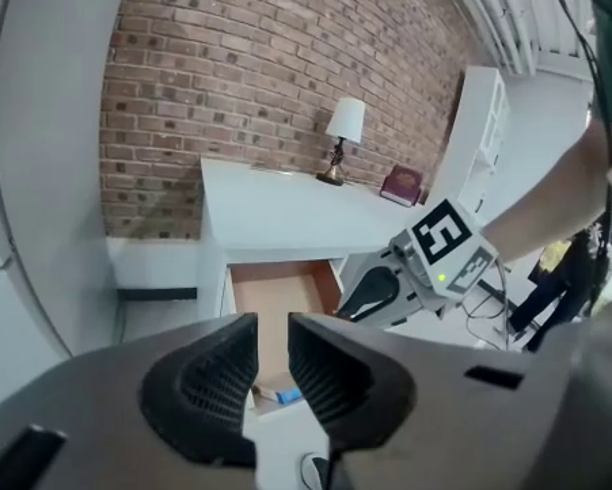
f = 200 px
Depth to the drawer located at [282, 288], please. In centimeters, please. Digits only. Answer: 56.7
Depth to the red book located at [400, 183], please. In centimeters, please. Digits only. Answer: 96.7
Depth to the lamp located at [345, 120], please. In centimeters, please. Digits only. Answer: 75.4
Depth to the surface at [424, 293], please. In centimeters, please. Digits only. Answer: 20.8
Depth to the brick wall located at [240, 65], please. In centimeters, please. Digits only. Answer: 54.9
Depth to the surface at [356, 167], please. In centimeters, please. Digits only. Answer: 111.9
